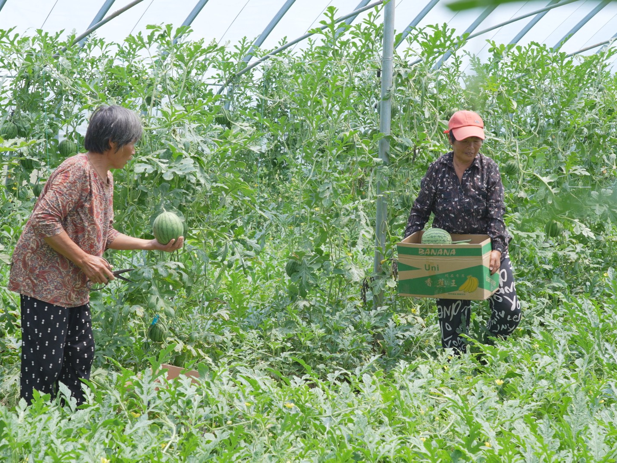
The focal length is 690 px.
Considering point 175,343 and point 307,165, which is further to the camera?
point 307,165

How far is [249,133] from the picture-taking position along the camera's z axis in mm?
3688

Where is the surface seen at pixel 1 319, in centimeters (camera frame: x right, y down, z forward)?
(-141, 40, 314)

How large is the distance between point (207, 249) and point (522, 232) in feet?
6.63

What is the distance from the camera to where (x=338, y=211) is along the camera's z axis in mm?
4099

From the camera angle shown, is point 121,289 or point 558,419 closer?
point 558,419

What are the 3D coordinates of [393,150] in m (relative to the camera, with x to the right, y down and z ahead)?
(0.52, -0.49, 4.28)

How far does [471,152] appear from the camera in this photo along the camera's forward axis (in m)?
3.45

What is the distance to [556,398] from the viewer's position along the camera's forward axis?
2793 mm

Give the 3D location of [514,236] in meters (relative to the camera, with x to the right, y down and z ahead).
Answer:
(1.34, 0.03, 4.57)

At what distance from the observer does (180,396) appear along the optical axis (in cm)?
264

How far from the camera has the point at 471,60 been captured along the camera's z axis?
2.37ft

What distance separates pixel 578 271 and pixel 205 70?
3117mm

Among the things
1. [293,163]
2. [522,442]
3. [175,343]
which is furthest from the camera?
[293,163]

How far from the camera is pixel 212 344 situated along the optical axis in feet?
12.3

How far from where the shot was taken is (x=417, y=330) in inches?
160

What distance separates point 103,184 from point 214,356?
4.68 feet

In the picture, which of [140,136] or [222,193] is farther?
[222,193]

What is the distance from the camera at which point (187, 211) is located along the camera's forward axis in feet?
11.6

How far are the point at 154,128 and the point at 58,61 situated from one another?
106 centimetres

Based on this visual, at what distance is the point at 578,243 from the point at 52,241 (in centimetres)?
405

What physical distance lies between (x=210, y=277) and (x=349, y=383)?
110 centimetres

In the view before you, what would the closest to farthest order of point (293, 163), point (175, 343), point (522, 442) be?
1. point (522, 442)
2. point (175, 343)
3. point (293, 163)
